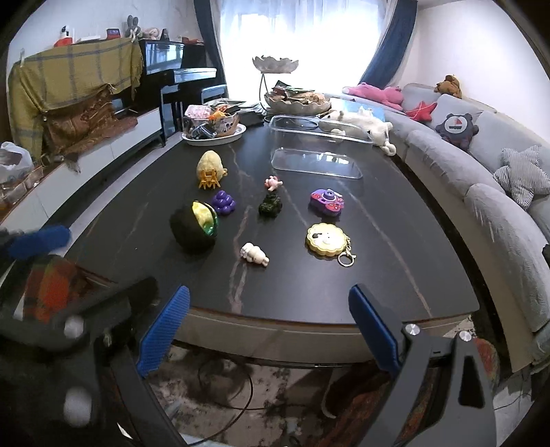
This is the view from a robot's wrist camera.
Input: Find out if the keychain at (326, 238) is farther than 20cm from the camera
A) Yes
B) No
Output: A)
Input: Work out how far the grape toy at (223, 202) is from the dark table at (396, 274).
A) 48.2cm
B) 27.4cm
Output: B)
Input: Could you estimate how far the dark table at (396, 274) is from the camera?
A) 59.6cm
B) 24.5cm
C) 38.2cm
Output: B)
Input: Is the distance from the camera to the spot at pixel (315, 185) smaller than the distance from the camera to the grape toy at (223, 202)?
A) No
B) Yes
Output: A)
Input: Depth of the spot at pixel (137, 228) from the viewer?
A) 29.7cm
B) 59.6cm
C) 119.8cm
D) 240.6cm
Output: A)
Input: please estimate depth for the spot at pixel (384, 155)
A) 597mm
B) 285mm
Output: A)
